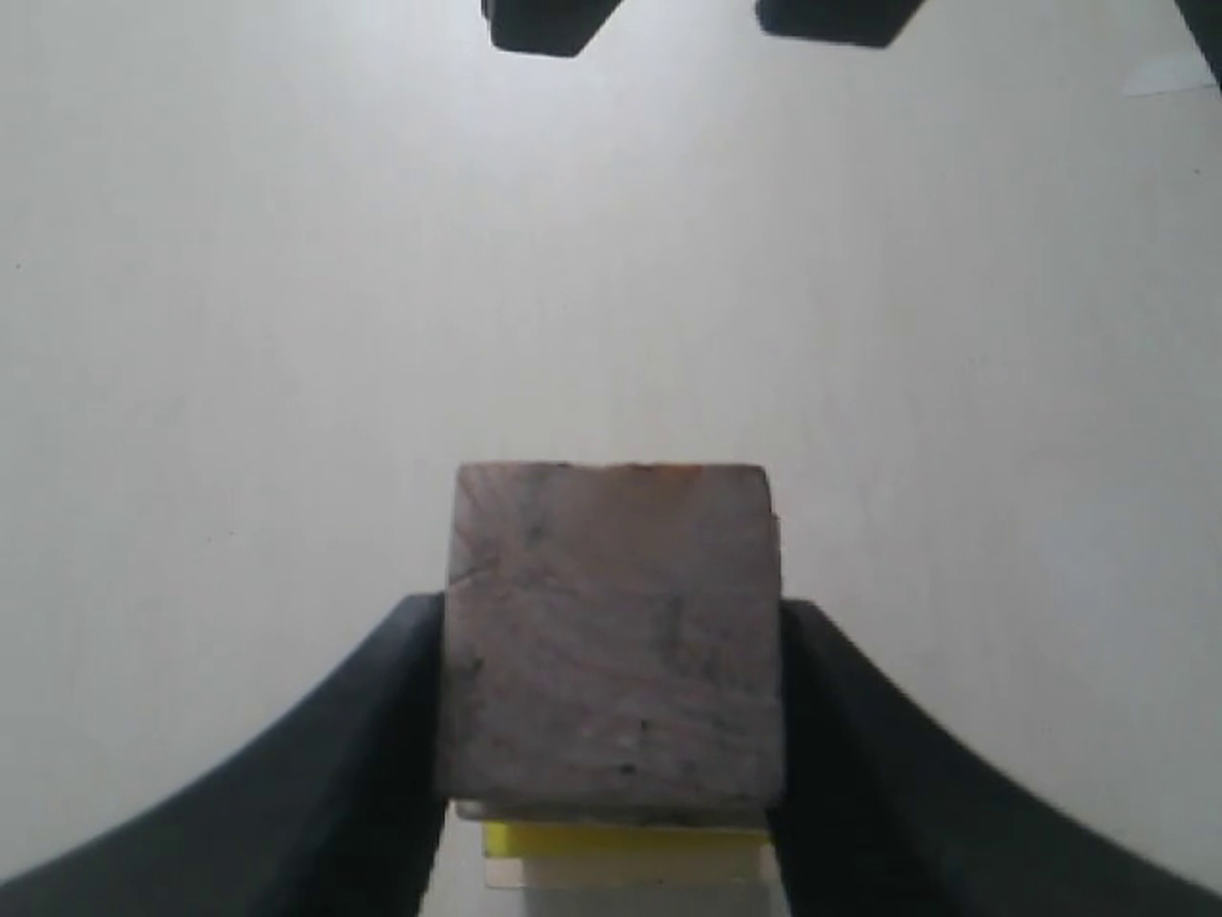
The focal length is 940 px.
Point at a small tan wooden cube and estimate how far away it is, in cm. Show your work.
Location: (613, 667)
Edge pixels: (609, 817), (613, 466)
Size in the image = √((613 - 609)² + (817 - 466)²) = 351 px
True size ≈ 3.8 cm
Distance from the camera = focal length · true size / size in the image = 940 · 3.8 / 351 = 10.2 cm
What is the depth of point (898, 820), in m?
0.071
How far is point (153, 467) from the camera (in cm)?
36.3
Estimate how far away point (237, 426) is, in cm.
36.9
